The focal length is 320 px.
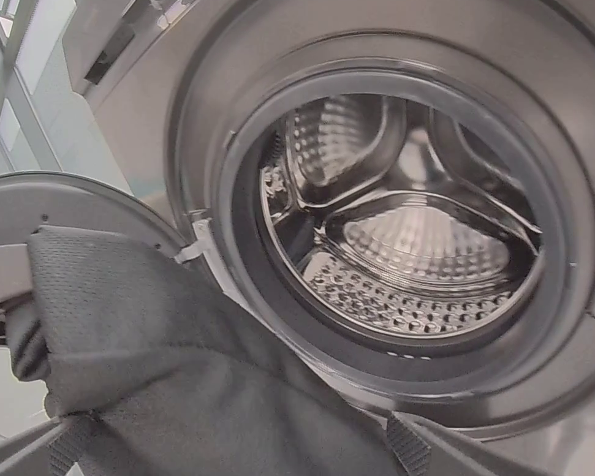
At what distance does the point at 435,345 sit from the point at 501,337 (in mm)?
82

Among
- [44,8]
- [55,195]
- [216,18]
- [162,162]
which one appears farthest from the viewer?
[44,8]

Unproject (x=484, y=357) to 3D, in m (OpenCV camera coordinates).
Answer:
(0.180, 0.108, 0.275)

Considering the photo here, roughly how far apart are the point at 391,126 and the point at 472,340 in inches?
12.32

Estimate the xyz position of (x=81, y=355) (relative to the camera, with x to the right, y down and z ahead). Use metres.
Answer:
(-0.058, 0.033, 0.071)

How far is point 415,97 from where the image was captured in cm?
18.4

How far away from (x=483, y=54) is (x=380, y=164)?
0.352m

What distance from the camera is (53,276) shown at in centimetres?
8.2

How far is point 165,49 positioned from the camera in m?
0.244

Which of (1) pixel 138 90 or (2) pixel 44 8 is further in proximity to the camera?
(2) pixel 44 8

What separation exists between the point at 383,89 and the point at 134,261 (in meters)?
0.174

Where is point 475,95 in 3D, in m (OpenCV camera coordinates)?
(0.104, -0.081, 0.167)

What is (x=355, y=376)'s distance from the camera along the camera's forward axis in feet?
1.138

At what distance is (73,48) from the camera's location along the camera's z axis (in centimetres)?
29.3

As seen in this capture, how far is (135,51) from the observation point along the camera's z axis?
25.8 centimetres

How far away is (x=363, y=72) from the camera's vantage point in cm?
19.1

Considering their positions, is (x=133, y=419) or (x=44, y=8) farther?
(x=44, y=8)

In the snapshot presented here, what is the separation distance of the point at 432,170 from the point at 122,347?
48.8 centimetres

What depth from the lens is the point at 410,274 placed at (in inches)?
22.37

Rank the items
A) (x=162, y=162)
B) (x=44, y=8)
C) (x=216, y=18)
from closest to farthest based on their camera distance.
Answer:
(x=216, y=18)
(x=162, y=162)
(x=44, y=8)

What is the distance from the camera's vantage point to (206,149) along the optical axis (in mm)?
298

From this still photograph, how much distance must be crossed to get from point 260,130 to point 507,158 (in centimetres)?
17.5

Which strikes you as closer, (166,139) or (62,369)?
(62,369)
